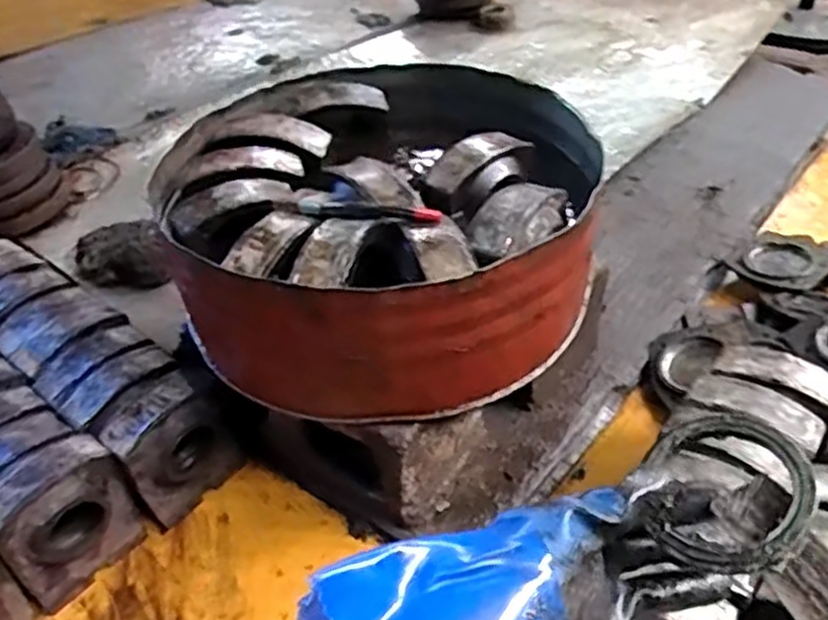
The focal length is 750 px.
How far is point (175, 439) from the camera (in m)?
0.945
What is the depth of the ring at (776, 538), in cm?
39.2
